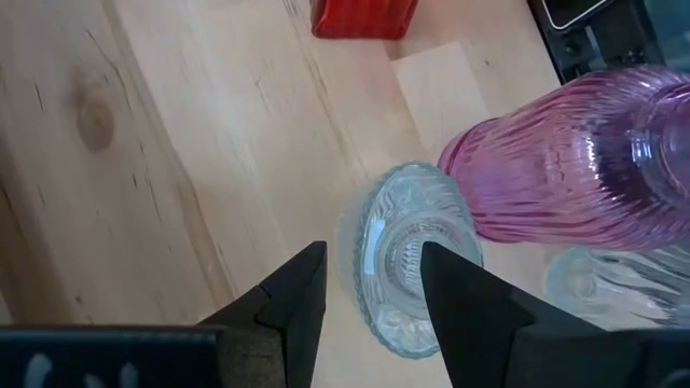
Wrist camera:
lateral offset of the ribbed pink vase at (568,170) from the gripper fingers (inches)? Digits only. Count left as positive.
-2.3
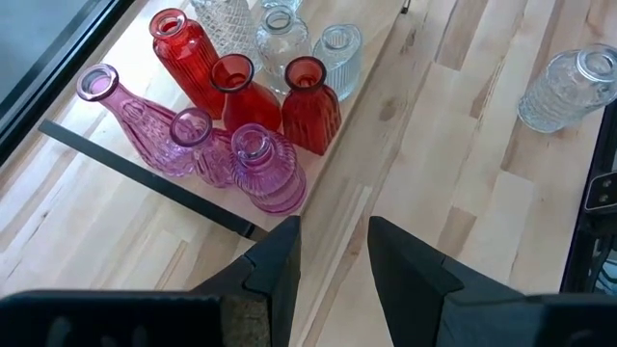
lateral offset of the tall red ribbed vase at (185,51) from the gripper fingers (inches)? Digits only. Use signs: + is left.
5.0
